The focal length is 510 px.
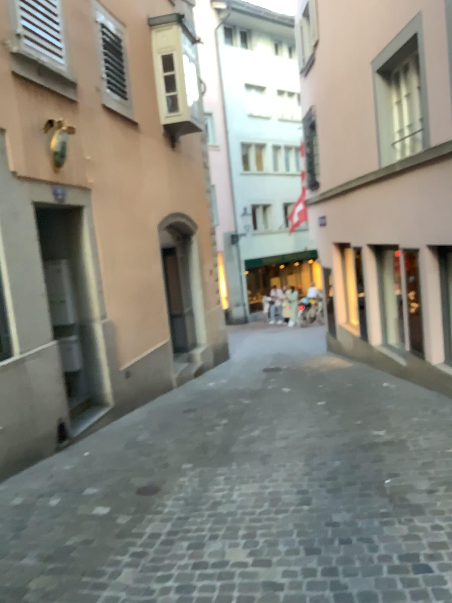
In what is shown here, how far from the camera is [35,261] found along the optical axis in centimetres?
482

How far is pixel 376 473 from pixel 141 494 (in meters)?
1.69

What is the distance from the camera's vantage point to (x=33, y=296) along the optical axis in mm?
4750

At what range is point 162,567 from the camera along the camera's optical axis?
2.63 meters

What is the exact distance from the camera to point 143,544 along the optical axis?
2.90 meters

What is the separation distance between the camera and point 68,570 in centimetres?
269

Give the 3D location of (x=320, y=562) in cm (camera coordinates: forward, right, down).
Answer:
(250, 47, 132)

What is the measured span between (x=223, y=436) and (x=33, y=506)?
195cm

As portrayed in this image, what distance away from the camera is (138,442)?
4930 mm

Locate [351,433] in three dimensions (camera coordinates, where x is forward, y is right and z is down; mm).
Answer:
(4641, 1150, 1265)

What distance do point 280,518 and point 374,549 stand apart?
24.7 inches

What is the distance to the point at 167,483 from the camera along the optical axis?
383 centimetres

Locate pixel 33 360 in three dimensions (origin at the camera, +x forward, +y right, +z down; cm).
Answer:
(465, -176, 60)

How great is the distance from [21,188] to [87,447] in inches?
98.7

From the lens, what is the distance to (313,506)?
3.16 m

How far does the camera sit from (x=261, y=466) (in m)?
4.00
